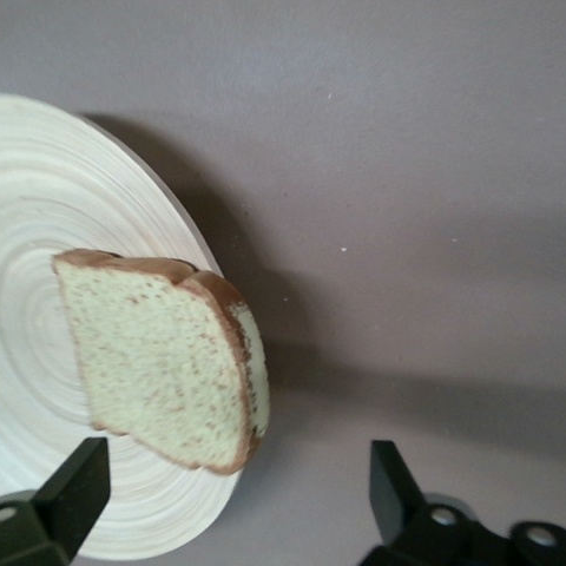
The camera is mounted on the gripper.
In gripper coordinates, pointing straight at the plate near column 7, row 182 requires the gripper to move up.
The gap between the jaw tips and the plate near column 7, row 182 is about 8.1 inches.
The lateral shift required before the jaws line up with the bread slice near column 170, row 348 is 1.4 inches left.
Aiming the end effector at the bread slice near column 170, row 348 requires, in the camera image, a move up.
